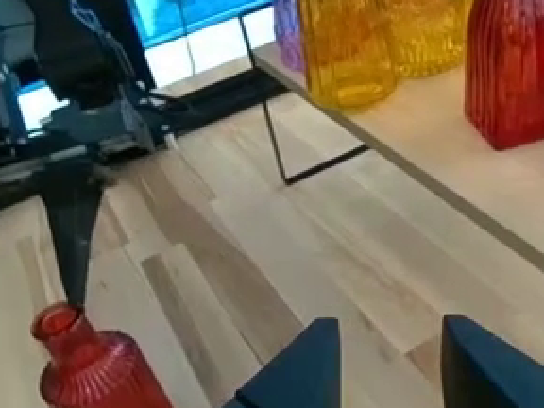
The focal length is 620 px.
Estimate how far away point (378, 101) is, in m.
0.425
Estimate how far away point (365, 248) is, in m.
0.539
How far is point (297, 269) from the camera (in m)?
0.535
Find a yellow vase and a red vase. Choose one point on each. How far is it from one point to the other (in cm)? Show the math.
Yellow vase: pixel (346, 50), depth ≈ 40.2 cm
Red vase: pixel (522, 102), depth ≈ 33.8 cm
Offset across the image ≈ 10.7 cm
Depth offset = 40.2 - 33.8 = 6.4 cm
Distance = sqrt(offset across the image^2 + depth offset^2) = sqrt(10.7^2 + 6.4^2) = 12.5 cm
